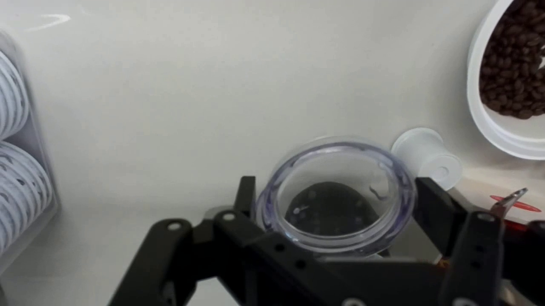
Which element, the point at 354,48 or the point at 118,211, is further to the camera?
the point at 118,211

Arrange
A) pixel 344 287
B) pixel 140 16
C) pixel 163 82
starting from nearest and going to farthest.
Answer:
pixel 344 287
pixel 140 16
pixel 163 82

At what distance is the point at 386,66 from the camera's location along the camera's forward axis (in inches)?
10.36

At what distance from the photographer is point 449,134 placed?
0.961 ft

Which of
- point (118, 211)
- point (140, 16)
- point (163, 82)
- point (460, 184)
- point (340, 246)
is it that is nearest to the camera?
point (340, 246)

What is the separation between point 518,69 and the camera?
0.25 m

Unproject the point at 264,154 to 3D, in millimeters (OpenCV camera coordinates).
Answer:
(-10, 0, 300)

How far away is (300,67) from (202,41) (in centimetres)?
8.3

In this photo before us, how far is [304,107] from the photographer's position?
27.9 cm

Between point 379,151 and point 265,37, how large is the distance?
14.3cm

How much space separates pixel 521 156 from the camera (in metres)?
0.24

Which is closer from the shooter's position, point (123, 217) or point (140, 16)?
point (140, 16)

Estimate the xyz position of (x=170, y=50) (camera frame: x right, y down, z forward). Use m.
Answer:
(-0.086, -0.086, 0.258)

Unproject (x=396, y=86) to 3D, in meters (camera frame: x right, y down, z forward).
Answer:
(0.106, -0.059, 0.271)

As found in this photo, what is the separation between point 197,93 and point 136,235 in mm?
183

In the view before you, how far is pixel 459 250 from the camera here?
0.09 meters

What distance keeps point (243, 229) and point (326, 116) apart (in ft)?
0.64

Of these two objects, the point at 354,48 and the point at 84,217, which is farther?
the point at 84,217

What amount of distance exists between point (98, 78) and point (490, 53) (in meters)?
0.33

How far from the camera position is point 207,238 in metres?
0.11

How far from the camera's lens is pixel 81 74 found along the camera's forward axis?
26.7cm

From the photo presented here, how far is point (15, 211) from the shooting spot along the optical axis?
0.27 m

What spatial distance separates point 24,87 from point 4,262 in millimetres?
151
